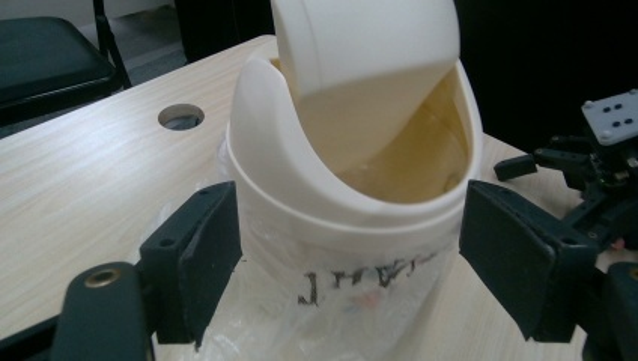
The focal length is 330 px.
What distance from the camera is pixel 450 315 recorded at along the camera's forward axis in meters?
0.26

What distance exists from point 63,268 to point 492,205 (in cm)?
28.6

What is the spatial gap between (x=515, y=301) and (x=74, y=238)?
0.982ft

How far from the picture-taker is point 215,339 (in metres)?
0.21

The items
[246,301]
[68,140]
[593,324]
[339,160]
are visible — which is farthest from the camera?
[68,140]

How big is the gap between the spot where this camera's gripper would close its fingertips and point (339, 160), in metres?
0.08

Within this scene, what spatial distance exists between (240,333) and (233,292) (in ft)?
0.09

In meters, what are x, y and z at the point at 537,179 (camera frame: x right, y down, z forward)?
(0.261, -0.001, 0.387)

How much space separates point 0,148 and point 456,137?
0.40 meters

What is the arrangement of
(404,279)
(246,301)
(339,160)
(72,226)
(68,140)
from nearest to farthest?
(404,279) < (339,160) < (246,301) < (72,226) < (68,140)

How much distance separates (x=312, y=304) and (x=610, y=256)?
0.34 meters

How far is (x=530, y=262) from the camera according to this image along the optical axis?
2.85 inches

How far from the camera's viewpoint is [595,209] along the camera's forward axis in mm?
274

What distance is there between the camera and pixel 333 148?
0.570 ft

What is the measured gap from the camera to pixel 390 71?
0.13 meters

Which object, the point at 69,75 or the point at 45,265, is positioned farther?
the point at 69,75

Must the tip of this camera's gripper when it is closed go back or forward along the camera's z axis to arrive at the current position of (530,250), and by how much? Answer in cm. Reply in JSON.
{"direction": "back", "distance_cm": 4.1}

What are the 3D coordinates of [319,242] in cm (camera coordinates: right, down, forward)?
(0.0, 2.6, 13.9)

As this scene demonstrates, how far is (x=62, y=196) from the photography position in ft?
0.92

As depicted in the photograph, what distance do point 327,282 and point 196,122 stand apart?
0.30 m

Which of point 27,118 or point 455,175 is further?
point 27,118

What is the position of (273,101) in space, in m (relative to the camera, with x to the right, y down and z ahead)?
(-0.018, -0.030, 0.125)

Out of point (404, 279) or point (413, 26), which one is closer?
point (413, 26)

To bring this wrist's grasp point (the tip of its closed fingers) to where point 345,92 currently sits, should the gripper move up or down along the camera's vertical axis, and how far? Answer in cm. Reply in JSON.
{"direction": "up", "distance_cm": 4.3}

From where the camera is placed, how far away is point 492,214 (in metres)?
0.09

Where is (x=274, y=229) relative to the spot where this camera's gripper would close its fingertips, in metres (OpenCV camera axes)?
(-0.030, 0.014, 0.034)

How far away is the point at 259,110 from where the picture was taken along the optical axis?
5.14 inches
